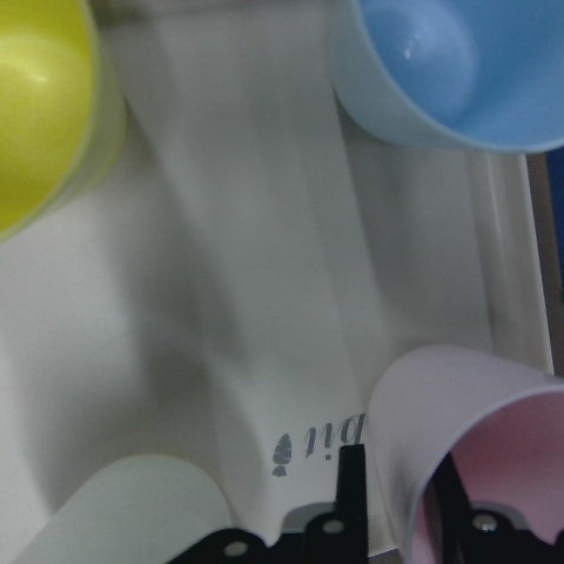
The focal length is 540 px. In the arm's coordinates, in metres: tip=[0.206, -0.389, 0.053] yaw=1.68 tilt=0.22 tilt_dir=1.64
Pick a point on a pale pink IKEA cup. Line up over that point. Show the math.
Pale pink IKEA cup: pixel (549, 447)
Where the gripper would land: (394, 479)
Gap right in the picture ≈ 0.057 m
Gap up in the picture ≈ -0.001 m
Picture right, in the arm's axes = (cos(yaw), sin(yaw)) = (cos(1.68), sin(1.68)) = (-0.109, 0.994)
Picture up, in the arm's axes = (-sin(yaw), cos(yaw)) = (-0.994, -0.109)
Move = gap right × picture right + gap up × picture up = 0.057 × (-0.109, 0.994) + (-0.001) × (-0.994, -0.109) = (-0.005, 0.057) m
Target = tip + move = (0.206, -0.389) + (-0.005, 0.057) = (0.201, -0.332) m
Length of the move = √((-0.005)² + 0.057²) = 0.057 m
Lined up before moving (within 0.02 m)? 0.057 ≥ 0.02, so no
